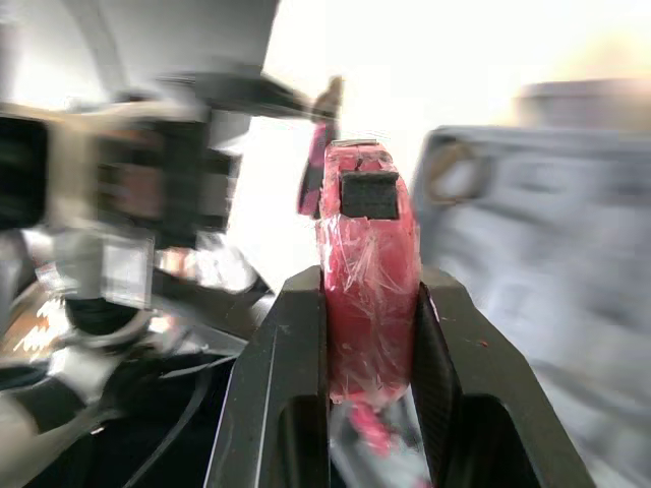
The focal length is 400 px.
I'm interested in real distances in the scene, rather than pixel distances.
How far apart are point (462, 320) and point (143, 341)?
33.4 cm

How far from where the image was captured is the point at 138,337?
333mm

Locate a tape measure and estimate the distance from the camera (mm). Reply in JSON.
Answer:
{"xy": [368, 255], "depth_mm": 74}

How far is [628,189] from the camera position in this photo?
6.15 inches

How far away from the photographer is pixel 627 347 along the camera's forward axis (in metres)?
0.151

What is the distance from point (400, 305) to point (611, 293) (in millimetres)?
131

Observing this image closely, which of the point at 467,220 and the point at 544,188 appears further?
the point at 467,220

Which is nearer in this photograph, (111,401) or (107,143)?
(107,143)

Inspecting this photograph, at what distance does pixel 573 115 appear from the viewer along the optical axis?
0.547 ft

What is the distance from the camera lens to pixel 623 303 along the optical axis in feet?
0.504

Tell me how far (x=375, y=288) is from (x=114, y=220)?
0.382 ft

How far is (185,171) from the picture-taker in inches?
5.93

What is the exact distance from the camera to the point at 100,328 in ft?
1.009

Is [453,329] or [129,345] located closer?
[453,329]

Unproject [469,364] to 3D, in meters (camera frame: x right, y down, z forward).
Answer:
(0.022, 0.019, 0.061)

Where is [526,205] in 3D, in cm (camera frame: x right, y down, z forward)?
(10.1, -1.9, 19.7)

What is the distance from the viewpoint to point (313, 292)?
0.253 feet

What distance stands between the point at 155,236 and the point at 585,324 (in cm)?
17.8
